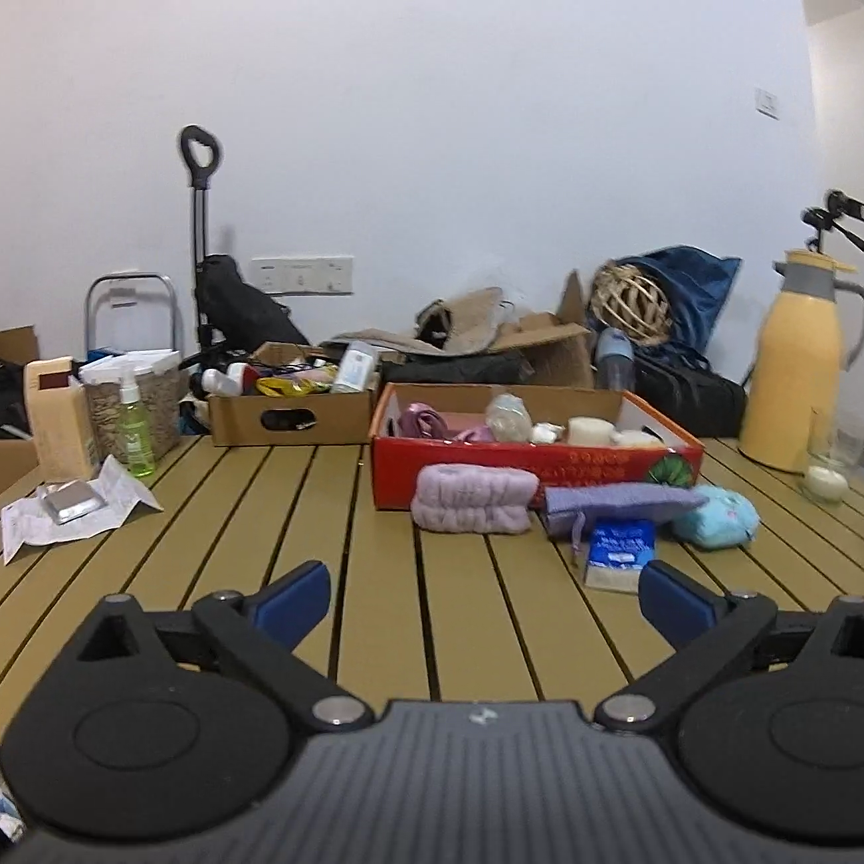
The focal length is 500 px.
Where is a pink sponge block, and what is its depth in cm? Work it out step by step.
Position in the image: (456, 499)
Edge pixels: (415, 495), (528, 503)
Apparent size = sqrt((528 - 415)**2 + (503 - 495)**2) = 113 px
Actual size ~ 9.6 cm
Distance = focal length * actual size / apparent size = 500 * 9.6 / 113 = 42.5 cm
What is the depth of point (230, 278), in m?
0.85
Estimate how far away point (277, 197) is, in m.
0.99
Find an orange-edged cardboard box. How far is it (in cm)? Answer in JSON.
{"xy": [397, 460], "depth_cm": 43.5}
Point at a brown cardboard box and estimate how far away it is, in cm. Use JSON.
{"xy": [339, 418], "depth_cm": 59.4}
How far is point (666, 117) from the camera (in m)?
1.06
